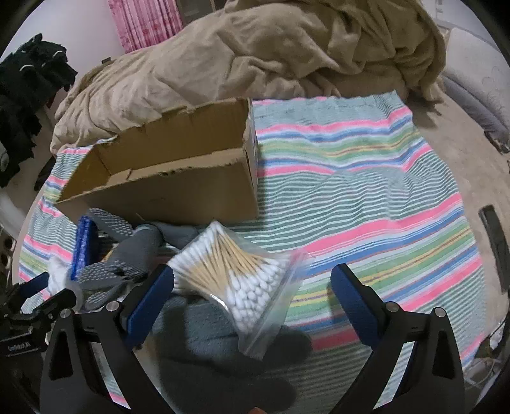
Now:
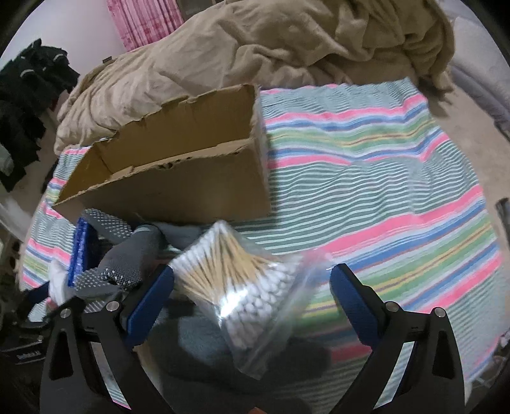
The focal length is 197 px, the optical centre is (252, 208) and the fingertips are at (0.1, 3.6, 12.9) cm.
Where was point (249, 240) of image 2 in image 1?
[245, 239]
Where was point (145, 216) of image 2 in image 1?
[145, 216]
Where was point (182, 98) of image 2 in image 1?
[181, 108]
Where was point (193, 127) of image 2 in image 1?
[190, 136]
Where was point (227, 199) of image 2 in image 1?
[221, 203]
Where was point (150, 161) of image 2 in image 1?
[148, 165]
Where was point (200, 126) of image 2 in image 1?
[197, 135]
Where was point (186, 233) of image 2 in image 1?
[184, 233]
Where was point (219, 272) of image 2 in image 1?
[221, 266]
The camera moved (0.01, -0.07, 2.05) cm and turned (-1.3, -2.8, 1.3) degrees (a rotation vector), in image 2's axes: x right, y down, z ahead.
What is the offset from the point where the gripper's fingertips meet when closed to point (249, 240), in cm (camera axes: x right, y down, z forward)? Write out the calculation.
Match in image 1: (245, 239)
Lens distortion: small
Corrected for the turn = (245, 239) rotated by (1.3, 2.8, -1.3) degrees = (255, 234)
Disparity in x = 255 - 249 = 6 px, too small to triangulate
Depth: about 13.7 cm
Right of the camera = (x - centre x) * depth / focal length = (249 - 252) * 13.7 / 197 = -0.2 cm
Down from the camera = (y - centre y) * depth / focal length = (240 - 208) * 13.7 / 197 = 2.2 cm
From the fingertips = (right, down, depth) - fingertips = (-0.2, 2.2, 13.7) - (0.1, 3.6, 12.9) = (-0.3, -1.4, 0.8) cm
Would the fingertips close on that exact spot? maybe
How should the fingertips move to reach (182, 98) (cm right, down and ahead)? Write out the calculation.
Match in image 1: (181, 108)
Lens distortion: too large to triangulate
Depth: about 18.5 cm
Right of the camera: about -7.8 cm
Down from the camera: about -12.3 cm
From the fingertips = (right, down, depth) - fingertips = (-7.8, -12.3, 18.5) - (0.1, 3.6, 12.9) = (-7.9, -15.9, 5.6) cm
Would the fingertips close on that exact spot? no
